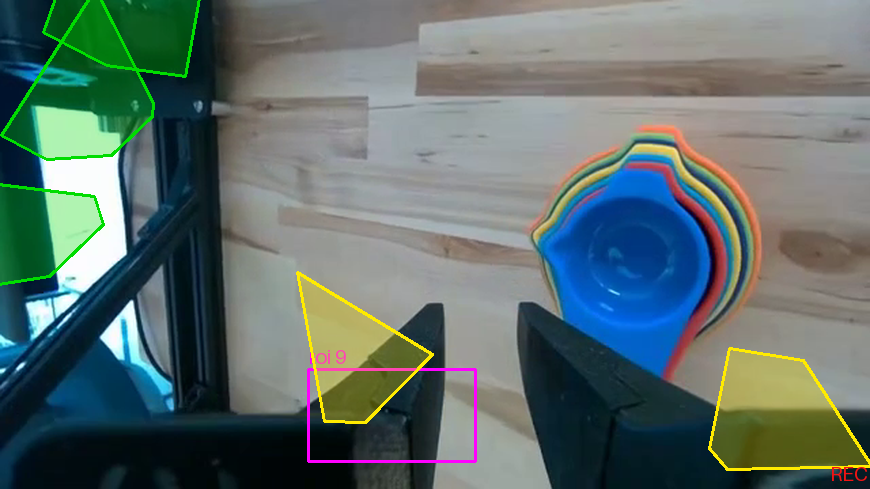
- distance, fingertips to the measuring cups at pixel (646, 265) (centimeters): 9.8
